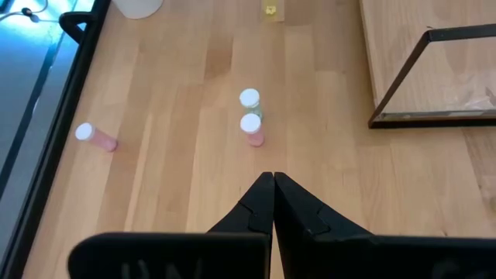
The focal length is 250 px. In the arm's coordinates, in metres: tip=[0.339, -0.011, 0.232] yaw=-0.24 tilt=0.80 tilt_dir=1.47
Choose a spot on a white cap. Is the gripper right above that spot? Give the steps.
White cap: pixel (250, 124)
Where the gripper would land: (286, 234)
Error right in the picture ≈ -0.036 m
Error up in the picture ≈ 0.127 m
Picture right, in the arm's axes = (cos(yaw), sin(yaw)) = (cos(-0.24), sin(-0.24)) = (0.971, -0.238)
Picture up, in the arm's axes = (-sin(yaw), cos(yaw)) = (0.238, 0.971)
Move = error right · picture right + error up · picture up = -0.036 · (0.971, -0.238) + 0.127 · (0.238, 0.971) = (-0.005, 0.132) m
Target = tip + move = (0.339, -0.011) + (-0.005, 0.132) = (0.334, 0.121) m
Length of the move = √((-0.005)² + 0.132²) = 0.132 m
Lined up (within 0.02 m)? 0.132 ≥ 0.02, so no
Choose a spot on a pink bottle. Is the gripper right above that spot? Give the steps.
Pink bottle: pixel (88, 134)
Where the gripper would land: (286, 234)
Error right in the picture ≈ -0.271 m
Error up in the picture ≈ 0.132 m
Picture right, in the arm's axes = (cos(yaw), sin(yaw)) = (cos(-0.24), sin(-0.24)) = (0.971, -0.238)
Picture up, in the arm's axes = (-sin(yaw), cos(yaw)) = (0.238, 0.971)
Move = error right · picture right + error up · picture up = -0.271 · (0.971, -0.238) + 0.132 · (0.238, 0.971) = (-0.232, 0.193) m
Target = tip + move = (0.339, -0.011) + (-0.232, 0.193) = (0.107, 0.182) m
Length of the move = √((-0.232)² + 0.193²) = 0.302 m
Lined up (within 0.02 m)? 0.302 ≥ 0.02, so no
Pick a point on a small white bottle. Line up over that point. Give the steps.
Small white bottle: pixel (250, 96)
Where the gripper would land: (286, 234)
Error right in the picture ≈ -0.036 m
Error up in the picture ≈ 0.167 m
Picture right, in the arm's axes = (cos(yaw), sin(yaw)) = (cos(-0.24), sin(-0.24)) = (0.971, -0.238)
Picture up, in the arm's axes = (-sin(yaw), cos(yaw)) = (0.238, 0.971)
Move = error right · picture right + error up · picture up = -0.036 · (0.971, -0.238) + 0.167 · (0.238, 0.971) = (0.005, 0.171) m
Target = tip + move = (0.339, -0.011) + (0.005, 0.171) = (0.344, 0.160) m
Length of the move = √(0.005² + 0.171²) = 0.171 m
Lined up already (within 0.02 m)? 0.171 ≥ 0.02, so no
